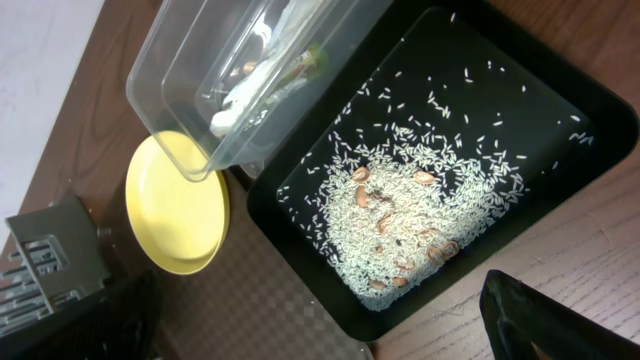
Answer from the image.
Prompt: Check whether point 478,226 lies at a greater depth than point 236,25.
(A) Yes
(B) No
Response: B

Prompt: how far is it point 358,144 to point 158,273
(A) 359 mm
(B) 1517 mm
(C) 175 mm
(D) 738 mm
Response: A

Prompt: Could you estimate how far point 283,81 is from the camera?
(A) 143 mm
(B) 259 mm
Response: B

